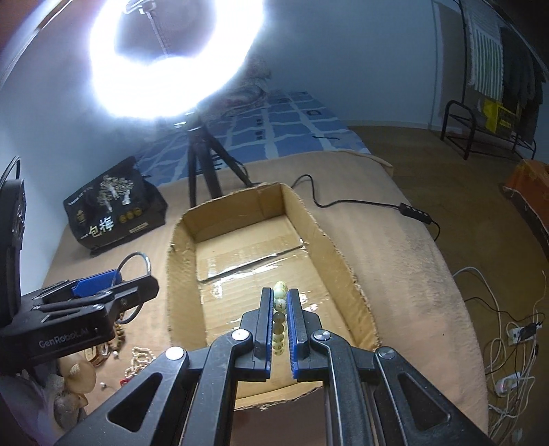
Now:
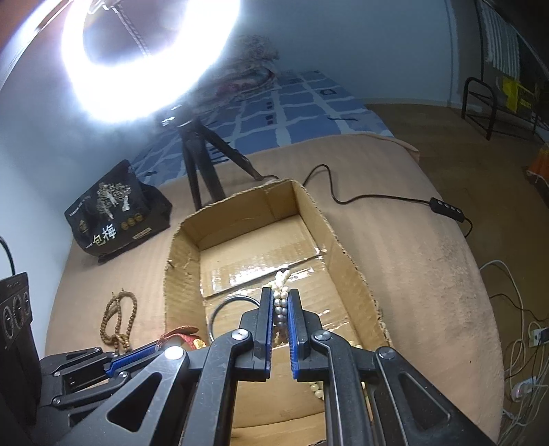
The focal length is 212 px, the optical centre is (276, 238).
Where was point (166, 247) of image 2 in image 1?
[164, 238]
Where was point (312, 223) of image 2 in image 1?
[297, 220]
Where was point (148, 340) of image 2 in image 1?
[142, 323]
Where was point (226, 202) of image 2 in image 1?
[224, 199]
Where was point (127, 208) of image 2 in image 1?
[127, 202]
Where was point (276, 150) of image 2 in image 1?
[265, 162]
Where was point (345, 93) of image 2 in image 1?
[330, 114]
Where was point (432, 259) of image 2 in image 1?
[401, 251]
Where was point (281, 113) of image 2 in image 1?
[269, 129]
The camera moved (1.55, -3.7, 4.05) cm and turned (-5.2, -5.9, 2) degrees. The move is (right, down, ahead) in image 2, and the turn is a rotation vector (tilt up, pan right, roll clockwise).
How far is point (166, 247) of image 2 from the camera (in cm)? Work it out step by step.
Same point in image 1: (164, 238)
Lens distortion: too large to triangulate
Depth by eye ≈ 33.1 cm
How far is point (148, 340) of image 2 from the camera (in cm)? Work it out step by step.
Same point in image 1: (142, 323)
Lens distortion: too large to triangulate
Depth by eye ≈ 23.2 cm
